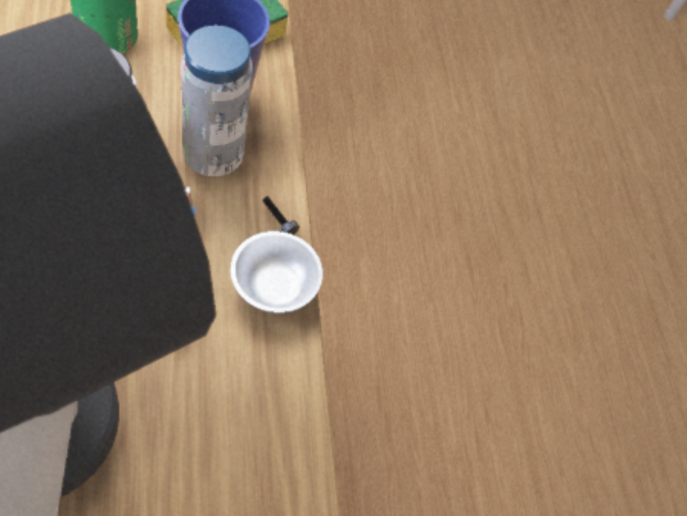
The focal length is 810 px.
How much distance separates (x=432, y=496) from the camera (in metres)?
1.404

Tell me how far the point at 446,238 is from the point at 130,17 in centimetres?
99.6

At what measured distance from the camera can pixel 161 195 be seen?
0.205 m

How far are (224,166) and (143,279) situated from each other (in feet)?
1.877

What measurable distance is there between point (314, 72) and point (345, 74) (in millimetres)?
71

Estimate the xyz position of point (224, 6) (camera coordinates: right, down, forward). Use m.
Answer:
(-0.115, -0.242, 0.779)

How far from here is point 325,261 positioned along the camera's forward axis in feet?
5.284

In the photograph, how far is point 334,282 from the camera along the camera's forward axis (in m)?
1.589

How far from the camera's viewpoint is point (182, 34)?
2.397 feet

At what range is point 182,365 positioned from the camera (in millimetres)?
681

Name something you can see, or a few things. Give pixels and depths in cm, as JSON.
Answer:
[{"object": "jar", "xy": [214, 100], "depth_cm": 68.6}, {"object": "bowl", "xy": [276, 273], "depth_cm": 73.8}]

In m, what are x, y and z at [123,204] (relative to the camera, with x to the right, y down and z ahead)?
(-0.055, -0.013, 0.200)

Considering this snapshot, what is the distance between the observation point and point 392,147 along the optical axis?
1.788 m

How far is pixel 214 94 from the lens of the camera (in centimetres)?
68.0
